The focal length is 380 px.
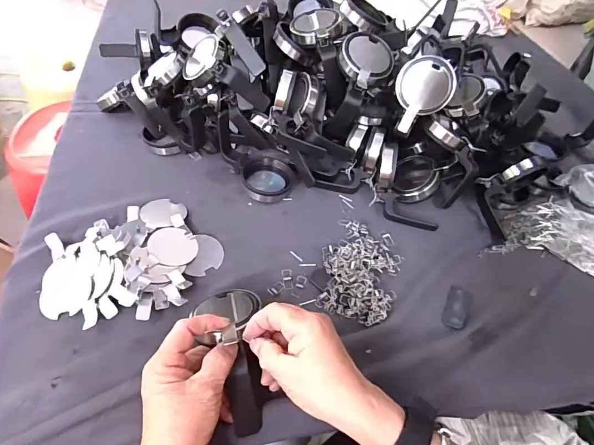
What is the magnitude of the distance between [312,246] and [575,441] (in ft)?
1.39

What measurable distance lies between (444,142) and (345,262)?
21.5 centimetres

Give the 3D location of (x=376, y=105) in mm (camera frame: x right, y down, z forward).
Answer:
(114, -169, 550)

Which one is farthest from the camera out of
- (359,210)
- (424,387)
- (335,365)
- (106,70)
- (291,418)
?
(106,70)

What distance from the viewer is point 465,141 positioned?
49.6 centimetres

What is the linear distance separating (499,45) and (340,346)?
2.946 ft

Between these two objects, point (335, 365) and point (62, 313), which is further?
point (62, 313)

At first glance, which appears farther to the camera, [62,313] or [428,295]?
[428,295]

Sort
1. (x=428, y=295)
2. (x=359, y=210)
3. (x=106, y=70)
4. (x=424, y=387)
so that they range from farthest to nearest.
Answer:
1. (x=106, y=70)
2. (x=359, y=210)
3. (x=428, y=295)
4. (x=424, y=387)

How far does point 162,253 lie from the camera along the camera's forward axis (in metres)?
0.44

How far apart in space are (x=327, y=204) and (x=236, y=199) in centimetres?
12.5

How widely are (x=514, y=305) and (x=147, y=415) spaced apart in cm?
39.8

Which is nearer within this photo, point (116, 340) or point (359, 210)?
point (116, 340)

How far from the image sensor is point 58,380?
13.76 inches

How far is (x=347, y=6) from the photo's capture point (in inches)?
20.90

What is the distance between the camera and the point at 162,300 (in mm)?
397

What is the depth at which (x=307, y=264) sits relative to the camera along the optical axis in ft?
1.52

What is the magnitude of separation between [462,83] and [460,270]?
0.28m

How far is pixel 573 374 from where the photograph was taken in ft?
1.48

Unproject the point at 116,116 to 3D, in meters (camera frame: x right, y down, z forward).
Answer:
(-0.286, -0.168, 0.601)

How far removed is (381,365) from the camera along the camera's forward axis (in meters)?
0.39

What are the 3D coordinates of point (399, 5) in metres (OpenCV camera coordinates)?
(0.247, -0.519, 0.910)

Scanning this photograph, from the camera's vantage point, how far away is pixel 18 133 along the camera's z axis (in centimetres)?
88.7
